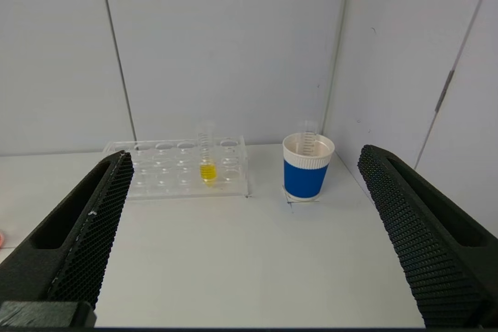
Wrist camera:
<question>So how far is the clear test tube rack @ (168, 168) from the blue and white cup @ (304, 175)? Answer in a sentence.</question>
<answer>It comes to 228 mm.</answer>
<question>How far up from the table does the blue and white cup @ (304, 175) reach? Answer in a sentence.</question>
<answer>It stands 90 mm high.</answer>
